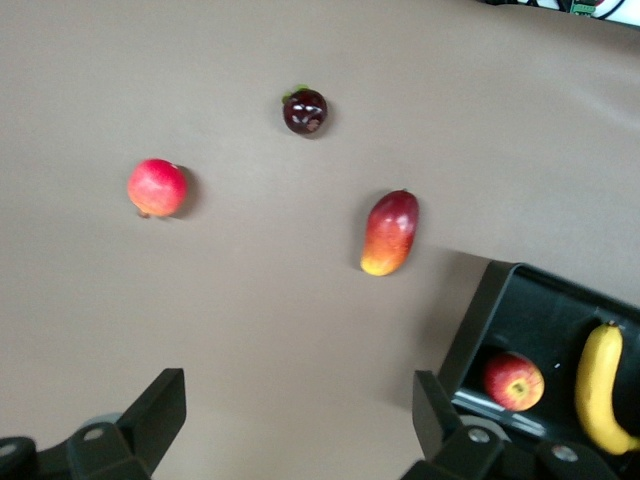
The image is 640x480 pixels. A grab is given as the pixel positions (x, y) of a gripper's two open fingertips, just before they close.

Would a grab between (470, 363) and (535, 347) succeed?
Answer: No

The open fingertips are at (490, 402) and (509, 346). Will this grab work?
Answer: Yes

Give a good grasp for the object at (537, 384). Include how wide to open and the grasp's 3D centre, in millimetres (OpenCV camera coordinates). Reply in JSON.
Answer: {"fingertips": [[481, 395], [534, 356]], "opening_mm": 90, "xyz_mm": [254, 183, 531]}

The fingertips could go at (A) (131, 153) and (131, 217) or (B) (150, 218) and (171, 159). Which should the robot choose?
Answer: B

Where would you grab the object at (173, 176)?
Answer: [[159, 219], [161, 155]]

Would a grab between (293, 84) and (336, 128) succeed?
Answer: Yes

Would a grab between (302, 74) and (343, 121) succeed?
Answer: No

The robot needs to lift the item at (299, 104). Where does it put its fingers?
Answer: [[282, 130], [331, 98]]

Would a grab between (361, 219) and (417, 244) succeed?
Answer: Yes

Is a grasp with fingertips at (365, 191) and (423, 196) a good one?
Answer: No

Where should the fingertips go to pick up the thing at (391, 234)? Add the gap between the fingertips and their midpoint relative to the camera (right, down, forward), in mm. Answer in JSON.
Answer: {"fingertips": [[358, 226], [419, 239]], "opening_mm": 86, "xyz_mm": [91, -16, 538]}

